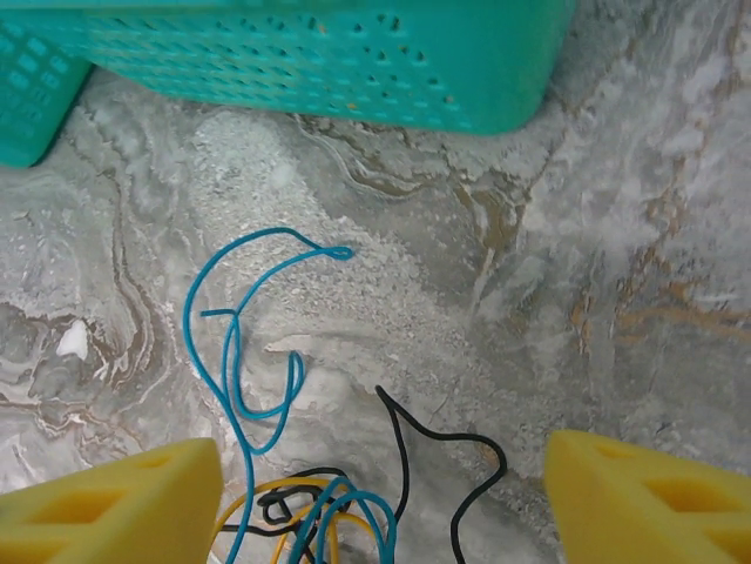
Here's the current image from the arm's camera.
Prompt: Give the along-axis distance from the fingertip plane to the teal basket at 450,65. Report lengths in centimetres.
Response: 5.4 centimetres.

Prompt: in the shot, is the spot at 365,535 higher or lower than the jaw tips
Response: Lower.

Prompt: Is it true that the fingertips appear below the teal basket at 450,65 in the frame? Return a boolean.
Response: True.

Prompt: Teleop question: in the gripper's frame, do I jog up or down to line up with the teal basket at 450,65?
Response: Up.

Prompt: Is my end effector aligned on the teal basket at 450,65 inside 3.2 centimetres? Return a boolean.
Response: False

